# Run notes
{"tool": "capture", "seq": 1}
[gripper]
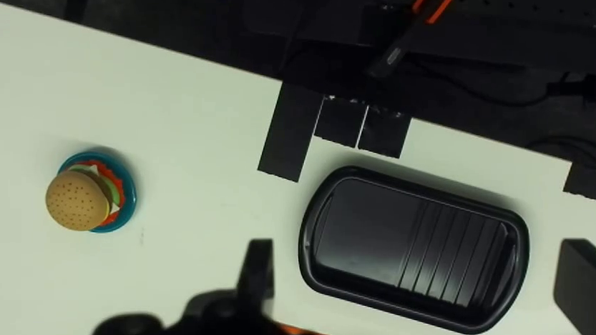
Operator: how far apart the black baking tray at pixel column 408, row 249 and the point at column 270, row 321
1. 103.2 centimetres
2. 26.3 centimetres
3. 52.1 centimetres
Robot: 3.
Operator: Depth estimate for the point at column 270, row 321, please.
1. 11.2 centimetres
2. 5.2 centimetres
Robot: 1.
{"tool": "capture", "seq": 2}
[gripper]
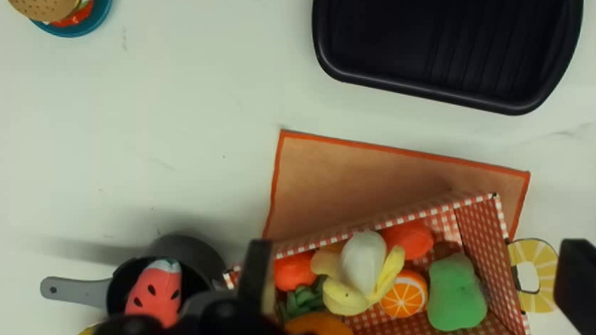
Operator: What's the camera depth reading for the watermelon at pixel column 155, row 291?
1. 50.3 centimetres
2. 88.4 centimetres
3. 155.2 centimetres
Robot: 1.
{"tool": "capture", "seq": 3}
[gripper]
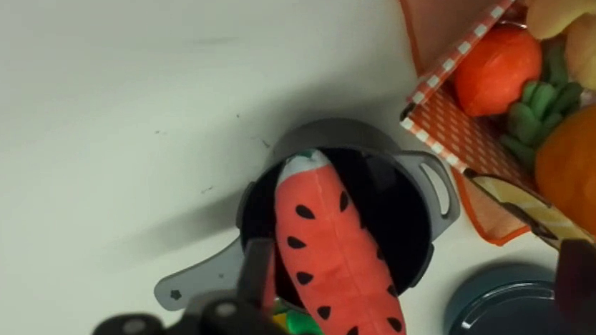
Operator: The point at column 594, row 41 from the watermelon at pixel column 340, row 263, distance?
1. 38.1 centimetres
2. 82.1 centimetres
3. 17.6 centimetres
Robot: 3.
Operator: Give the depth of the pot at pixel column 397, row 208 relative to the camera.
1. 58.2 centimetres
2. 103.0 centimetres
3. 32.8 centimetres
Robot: 3.
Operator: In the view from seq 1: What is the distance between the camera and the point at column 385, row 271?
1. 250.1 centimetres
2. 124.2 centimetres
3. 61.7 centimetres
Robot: 3.
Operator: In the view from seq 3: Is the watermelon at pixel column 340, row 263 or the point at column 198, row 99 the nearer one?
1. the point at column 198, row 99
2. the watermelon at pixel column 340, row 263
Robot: 2.
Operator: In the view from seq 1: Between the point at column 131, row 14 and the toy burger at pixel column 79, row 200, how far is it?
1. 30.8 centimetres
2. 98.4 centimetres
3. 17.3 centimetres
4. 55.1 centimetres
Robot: 2.
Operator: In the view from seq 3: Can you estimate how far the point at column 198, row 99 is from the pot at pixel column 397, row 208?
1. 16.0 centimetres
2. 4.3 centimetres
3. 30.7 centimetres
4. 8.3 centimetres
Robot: 1.
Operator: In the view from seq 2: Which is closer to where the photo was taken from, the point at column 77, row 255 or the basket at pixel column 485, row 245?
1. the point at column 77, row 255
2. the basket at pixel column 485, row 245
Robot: 2.
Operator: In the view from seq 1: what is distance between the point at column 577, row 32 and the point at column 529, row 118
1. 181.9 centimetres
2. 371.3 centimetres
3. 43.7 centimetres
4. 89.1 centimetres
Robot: 4.
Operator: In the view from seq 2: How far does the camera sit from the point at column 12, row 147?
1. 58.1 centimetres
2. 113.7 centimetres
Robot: 1.
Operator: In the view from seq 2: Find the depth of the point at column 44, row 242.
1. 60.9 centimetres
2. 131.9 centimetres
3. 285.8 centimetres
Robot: 1.
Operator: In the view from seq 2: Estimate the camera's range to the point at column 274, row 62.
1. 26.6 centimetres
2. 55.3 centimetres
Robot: 2.
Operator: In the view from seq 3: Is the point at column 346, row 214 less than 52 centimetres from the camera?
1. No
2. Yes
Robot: 2.
